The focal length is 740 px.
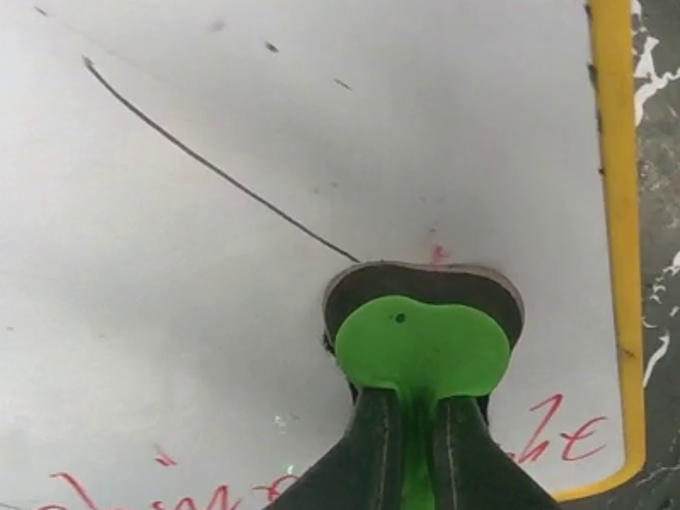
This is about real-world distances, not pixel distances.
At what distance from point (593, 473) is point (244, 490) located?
10.6cm

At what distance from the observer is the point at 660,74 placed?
0.20m

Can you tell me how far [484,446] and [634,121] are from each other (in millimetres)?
130

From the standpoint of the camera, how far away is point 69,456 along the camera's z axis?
0.687ft

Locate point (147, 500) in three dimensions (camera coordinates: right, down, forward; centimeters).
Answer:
(-5.5, 7.2, 21.9)

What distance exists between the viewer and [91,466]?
8.32 inches

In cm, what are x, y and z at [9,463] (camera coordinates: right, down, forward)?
(-9.1, 5.8, 21.3)

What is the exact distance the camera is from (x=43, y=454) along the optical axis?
211 mm

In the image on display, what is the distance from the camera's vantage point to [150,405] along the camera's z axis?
0.20 m

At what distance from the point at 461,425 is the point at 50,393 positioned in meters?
0.13

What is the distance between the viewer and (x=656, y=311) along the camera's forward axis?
20.8cm

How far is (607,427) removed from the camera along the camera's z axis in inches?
8.26

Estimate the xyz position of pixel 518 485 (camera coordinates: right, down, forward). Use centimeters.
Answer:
(2.2, 2.8, 8.7)

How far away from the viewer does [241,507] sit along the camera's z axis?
22.1 centimetres

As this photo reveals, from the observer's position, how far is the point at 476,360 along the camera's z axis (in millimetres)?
125

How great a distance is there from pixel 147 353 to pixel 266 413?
1.39 inches
